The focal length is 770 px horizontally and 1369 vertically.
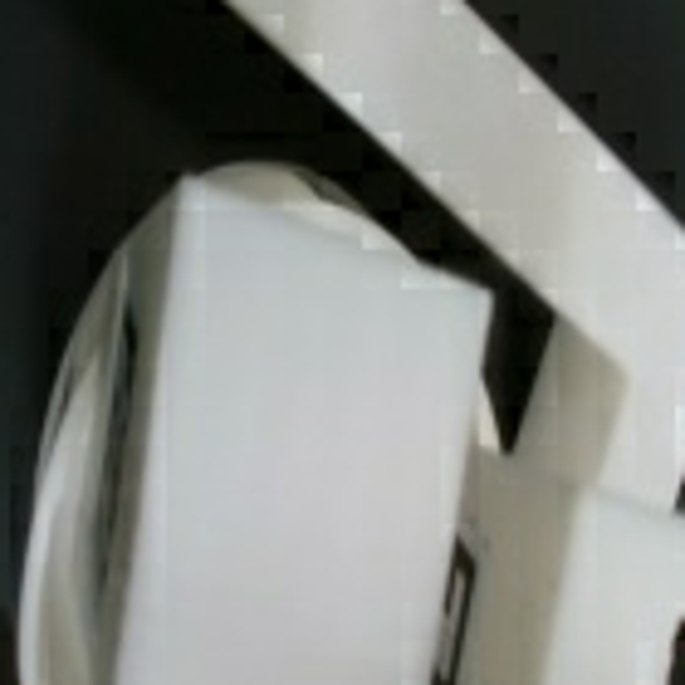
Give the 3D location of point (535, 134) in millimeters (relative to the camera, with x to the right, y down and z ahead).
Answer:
(38, -23, 155)

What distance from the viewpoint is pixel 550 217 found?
159 millimetres

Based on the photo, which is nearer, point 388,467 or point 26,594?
point 388,467

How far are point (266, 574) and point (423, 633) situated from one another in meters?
0.019

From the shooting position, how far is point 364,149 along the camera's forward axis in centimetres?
17.8

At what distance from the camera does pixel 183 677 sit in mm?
80

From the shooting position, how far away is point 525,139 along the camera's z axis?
0.507 ft

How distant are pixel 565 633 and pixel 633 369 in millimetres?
77

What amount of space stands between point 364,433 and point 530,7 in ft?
0.397

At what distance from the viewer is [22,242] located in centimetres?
16.0

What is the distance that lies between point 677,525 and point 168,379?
7.0cm

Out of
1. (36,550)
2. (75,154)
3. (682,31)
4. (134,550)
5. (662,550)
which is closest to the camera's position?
(134,550)

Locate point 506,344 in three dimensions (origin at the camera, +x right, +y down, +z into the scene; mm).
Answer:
(41, 0, 195)

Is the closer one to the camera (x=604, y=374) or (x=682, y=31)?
(x=604, y=374)

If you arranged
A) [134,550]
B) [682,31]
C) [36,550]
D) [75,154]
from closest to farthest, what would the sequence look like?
1. [134,550]
2. [36,550]
3. [75,154]
4. [682,31]

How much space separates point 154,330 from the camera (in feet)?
0.259

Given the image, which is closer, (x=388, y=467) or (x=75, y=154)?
(x=388, y=467)

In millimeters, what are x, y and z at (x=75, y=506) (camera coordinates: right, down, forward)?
(-51, 18, 145)

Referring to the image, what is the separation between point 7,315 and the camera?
162 millimetres

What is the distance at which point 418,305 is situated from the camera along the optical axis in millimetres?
82

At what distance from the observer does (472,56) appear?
0.148m

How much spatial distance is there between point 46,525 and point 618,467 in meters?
0.119

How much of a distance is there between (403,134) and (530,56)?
0.053 meters
